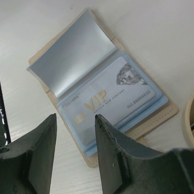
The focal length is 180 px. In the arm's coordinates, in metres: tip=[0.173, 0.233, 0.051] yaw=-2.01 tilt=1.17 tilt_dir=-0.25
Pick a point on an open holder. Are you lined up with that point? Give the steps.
Open holder: at (72, 64)
Going straight down, the gripper lands at: (88, 121)
Offset right in the picture ≈ -0.019 m
Offset up in the picture ≈ 0.065 m
Picture right, in the arm's axes = (cos(yaw), sin(yaw)) = (cos(-2.01), sin(-2.01)) = (-0.425, -0.905)
Picture up, in the arm's axes = (-sin(yaw), cos(yaw)) = (0.905, -0.425)
Move = offset right × picture right + offset up × picture up = -0.019 × (-0.425, -0.905) + 0.065 × (0.905, -0.425) = (0.067, -0.010) m
Goal = tip + move = (0.173, 0.233) + (0.067, -0.010) = (0.240, 0.223) m
Distance to move = √(0.067² + (-0.010)²) = 0.068 m
Lined up (within 0.02 m)? 0.068 ≥ 0.02, so no
